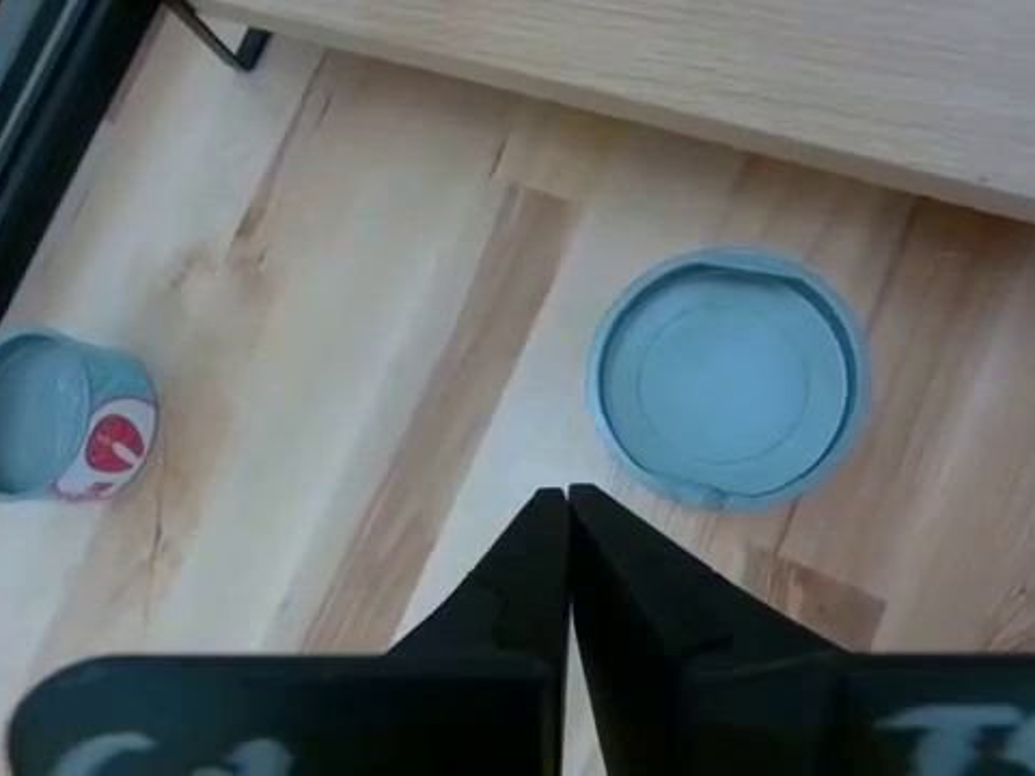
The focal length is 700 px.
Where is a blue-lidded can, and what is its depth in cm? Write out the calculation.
Location: (52, 417)
Opposite edges: (51, 498), (56, 332)
Size in the image = √((56 - 51)² + (498 - 332)²) = 166 px
Physical size ≈ 6.0 cm
Distance from the camera = focal length × physical size / size in the image = 700 × 6.0 / 166 = 25.3 cm
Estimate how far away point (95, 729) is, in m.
0.036
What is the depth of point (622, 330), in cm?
18.0
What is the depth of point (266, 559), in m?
0.252
